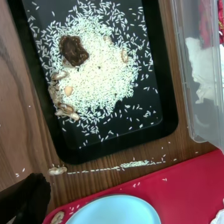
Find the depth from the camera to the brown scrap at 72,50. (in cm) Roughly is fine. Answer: It's 31cm away.
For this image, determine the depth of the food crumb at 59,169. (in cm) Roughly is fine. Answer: It's 33cm away.
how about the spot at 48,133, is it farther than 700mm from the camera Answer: no
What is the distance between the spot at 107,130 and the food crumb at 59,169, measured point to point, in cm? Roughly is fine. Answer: About 10cm apart.
